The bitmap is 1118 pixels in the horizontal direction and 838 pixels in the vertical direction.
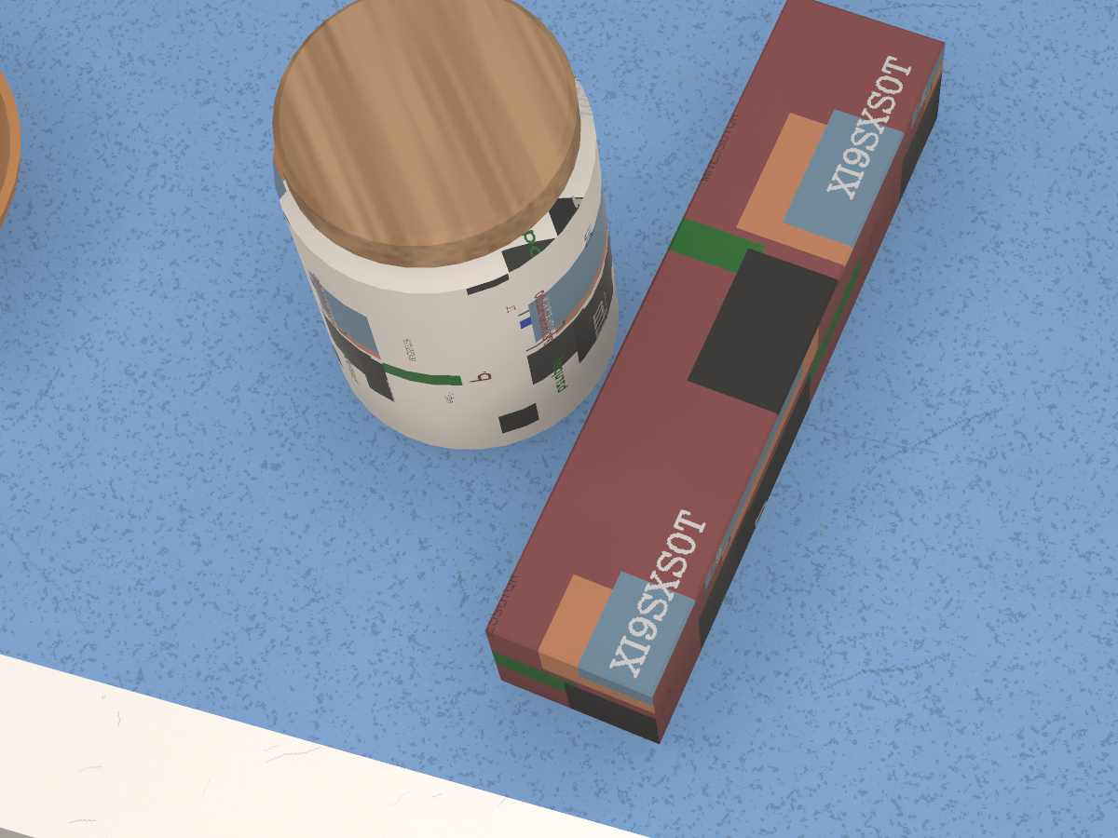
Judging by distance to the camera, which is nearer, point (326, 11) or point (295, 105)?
point (295, 105)

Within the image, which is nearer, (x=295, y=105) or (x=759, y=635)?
(x=295, y=105)

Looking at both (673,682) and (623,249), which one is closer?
(673,682)

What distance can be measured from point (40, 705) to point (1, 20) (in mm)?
503

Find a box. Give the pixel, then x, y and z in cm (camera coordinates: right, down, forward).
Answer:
[718, 370], at (4.2, -1.3, 65.0)

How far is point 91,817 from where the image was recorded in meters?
0.293

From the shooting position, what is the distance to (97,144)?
2.438 ft

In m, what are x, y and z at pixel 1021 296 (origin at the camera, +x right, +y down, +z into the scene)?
(0.129, -0.034, 0.697)

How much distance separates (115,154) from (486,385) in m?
0.162

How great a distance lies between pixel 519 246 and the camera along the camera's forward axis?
600 mm

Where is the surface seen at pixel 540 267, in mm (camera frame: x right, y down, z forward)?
(-4, -37, 609)

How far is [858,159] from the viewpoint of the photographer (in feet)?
2.208

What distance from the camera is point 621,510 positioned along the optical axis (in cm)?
63.6

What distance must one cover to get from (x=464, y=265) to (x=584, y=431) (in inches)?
2.72

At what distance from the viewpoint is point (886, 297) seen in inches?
27.59

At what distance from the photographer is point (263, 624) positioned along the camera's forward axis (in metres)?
0.675

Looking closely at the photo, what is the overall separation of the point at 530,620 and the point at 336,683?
69 mm

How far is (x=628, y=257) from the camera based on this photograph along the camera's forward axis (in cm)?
71.3
